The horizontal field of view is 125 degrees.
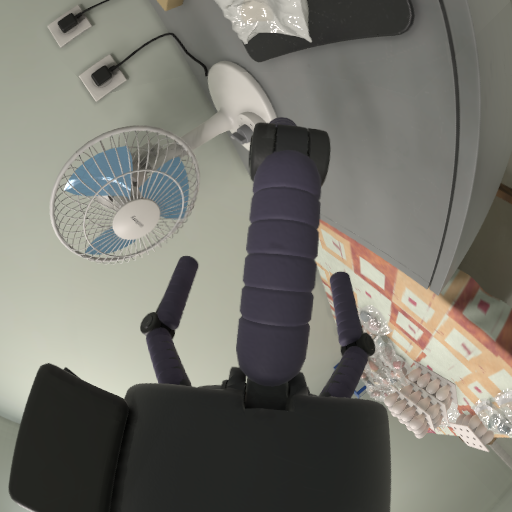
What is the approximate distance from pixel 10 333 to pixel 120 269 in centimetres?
52.0

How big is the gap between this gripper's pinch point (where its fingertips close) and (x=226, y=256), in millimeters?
631

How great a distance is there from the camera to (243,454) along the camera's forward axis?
0.091ft

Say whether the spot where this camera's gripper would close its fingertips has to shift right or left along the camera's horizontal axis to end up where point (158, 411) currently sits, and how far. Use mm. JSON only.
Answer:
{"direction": "left", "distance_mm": 26}

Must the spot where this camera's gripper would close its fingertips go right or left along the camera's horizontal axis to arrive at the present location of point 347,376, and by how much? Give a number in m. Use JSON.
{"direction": "right", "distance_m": 0.034}

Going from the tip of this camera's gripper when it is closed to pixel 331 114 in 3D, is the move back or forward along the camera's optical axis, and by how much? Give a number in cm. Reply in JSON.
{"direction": "forward", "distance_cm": 9.4}

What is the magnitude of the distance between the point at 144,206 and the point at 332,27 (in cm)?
31.8

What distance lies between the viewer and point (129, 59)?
1.102ft

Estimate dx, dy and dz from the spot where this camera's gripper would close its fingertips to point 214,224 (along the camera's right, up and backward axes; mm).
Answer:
(-128, 80, -542)

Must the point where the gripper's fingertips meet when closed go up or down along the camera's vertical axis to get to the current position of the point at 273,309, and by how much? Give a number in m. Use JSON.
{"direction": "down", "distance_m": 0.021}

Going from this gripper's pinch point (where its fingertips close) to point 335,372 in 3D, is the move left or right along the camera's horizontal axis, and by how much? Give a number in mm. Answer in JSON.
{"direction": "right", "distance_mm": 30}

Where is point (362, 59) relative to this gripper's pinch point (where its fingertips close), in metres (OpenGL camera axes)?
(0.084, 0.156, -0.006)

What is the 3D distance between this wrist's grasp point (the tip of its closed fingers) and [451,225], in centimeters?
19.5

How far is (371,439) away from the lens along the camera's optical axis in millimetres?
33

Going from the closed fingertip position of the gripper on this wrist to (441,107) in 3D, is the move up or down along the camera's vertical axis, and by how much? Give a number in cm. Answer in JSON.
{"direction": "up", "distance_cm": 9.9}

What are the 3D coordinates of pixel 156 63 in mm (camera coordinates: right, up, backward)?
(-225, 435, -371)

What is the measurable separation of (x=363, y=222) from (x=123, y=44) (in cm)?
61.5

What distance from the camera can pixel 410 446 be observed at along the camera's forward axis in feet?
5.51

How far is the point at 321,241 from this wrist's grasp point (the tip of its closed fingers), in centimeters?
64.6

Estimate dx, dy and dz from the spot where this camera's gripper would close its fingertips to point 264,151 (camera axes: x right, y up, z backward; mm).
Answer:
(-6, 8, 88)
